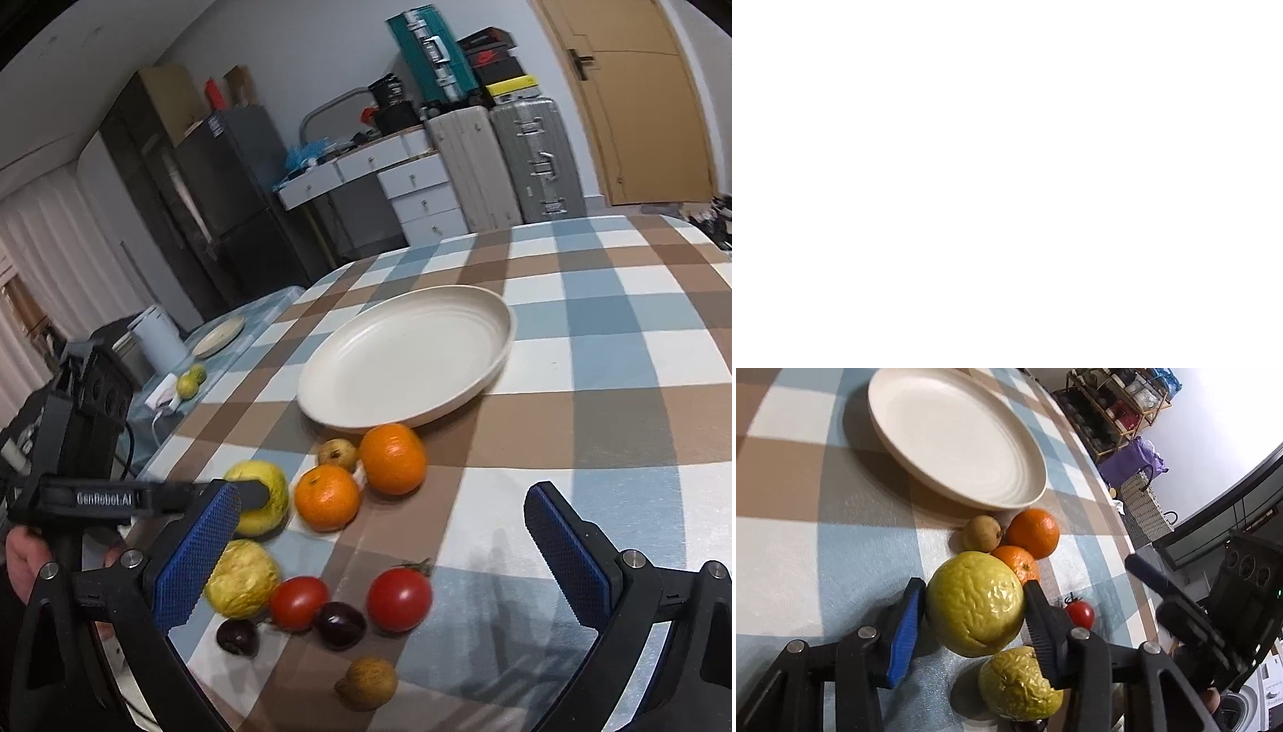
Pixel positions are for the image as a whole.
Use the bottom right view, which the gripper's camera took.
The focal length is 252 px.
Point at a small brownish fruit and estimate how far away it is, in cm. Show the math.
Location: (982, 532)
Edge pixels: (961, 531), (1001, 536)
Apparent span = sqrt((1001 - 961)**2 + (536 - 531)**2) = 40 px
Real span ~ 2.8 cm
Distance from the camera = focal length * real span / apparent span = 252 * 2.8 / 40 = 17.6 cm
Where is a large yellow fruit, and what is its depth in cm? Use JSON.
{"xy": [975, 604], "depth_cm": 10.0}
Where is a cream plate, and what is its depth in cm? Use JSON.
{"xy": [1033, 492], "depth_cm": 24.3}
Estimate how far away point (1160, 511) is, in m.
0.96
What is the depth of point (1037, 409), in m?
0.46
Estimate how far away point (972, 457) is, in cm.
23.9
